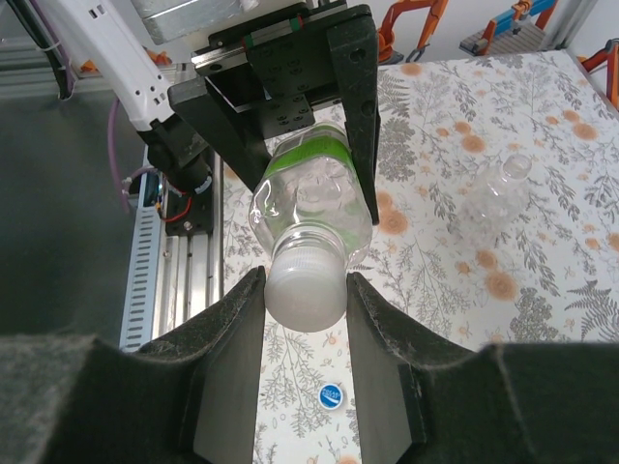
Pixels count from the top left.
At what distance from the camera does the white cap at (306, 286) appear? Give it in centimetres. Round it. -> About 14 centimetres.
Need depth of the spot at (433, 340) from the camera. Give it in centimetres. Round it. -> About 8 centimetres.
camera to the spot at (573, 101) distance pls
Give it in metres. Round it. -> About 0.70 metres.
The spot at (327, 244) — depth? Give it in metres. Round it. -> About 0.15 metres.
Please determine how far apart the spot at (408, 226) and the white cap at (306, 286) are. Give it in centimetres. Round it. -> About 46 centimetres.
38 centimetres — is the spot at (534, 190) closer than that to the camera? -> No.
